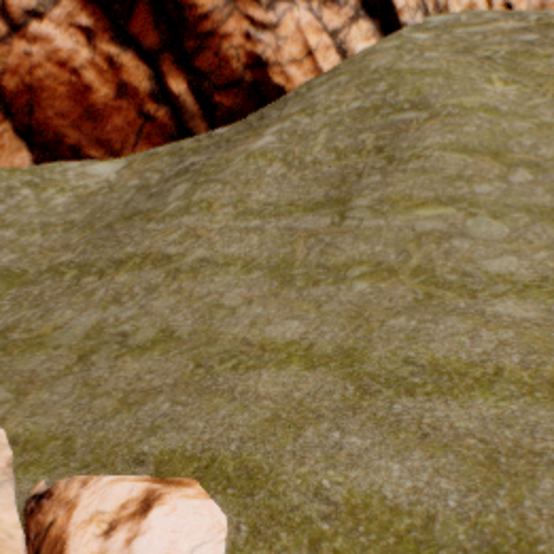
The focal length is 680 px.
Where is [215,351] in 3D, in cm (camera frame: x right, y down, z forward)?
(-109, 136, 1182)

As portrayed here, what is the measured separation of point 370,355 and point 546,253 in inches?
176

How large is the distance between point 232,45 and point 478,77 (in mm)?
9655

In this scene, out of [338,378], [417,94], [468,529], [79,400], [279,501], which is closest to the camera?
[468,529]

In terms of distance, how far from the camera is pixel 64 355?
1347cm

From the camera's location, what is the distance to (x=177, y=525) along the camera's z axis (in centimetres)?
760

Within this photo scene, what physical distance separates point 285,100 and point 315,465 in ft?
69.2

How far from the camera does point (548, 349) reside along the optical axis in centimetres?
1002

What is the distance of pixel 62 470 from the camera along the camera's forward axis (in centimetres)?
979

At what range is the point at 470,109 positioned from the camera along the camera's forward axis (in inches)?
822

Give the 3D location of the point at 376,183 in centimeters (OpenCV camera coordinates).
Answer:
(243, -215, 1752)

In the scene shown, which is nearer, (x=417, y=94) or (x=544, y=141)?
(x=544, y=141)

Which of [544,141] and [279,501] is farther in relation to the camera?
[544,141]

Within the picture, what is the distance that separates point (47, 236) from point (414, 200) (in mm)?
12102

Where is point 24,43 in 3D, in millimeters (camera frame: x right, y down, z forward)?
(-9756, -8707, 27410)

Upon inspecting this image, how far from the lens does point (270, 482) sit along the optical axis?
8208 mm

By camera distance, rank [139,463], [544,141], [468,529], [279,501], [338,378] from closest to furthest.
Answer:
1. [468,529]
2. [279,501]
3. [139,463]
4. [338,378]
5. [544,141]

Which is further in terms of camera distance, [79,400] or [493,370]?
[79,400]

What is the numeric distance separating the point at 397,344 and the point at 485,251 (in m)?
3.66

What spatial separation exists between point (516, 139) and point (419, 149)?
8.13 ft

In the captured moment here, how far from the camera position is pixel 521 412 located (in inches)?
343

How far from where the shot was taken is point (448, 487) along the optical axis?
7.69 meters

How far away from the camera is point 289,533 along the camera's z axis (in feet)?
24.0
